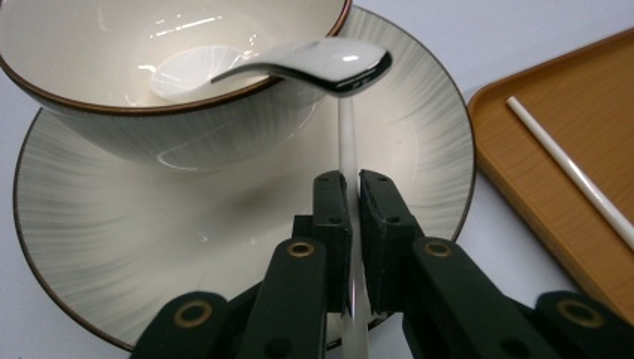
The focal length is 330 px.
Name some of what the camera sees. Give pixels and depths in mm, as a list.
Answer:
- white chopstick (344, 142): 124 mm
- plate (96, 247): 121 mm
- spoon (329, 63): 67 mm
- bowl (112, 126): 83 mm

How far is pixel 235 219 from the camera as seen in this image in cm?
13.6

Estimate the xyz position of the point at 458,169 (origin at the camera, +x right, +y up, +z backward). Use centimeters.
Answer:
(5.5, 0.4, -12.6)

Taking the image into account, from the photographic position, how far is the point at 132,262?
122mm

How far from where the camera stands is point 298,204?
5.50 inches

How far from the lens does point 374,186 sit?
0.306 ft

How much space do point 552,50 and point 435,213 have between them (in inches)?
6.23

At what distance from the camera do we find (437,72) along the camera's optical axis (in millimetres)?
149

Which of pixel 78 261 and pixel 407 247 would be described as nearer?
pixel 407 247

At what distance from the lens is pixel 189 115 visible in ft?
0.266

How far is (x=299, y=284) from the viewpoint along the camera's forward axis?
0.059 m

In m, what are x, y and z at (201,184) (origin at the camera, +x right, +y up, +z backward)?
(-0.051, -0.002, -0.144)

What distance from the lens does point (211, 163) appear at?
107mm

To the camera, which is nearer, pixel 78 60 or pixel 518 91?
pixel 78 60

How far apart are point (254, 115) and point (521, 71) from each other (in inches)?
6.11

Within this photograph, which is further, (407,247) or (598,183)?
(598,183)

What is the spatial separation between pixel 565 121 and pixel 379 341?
0.486ft

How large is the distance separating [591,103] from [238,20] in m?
0.190
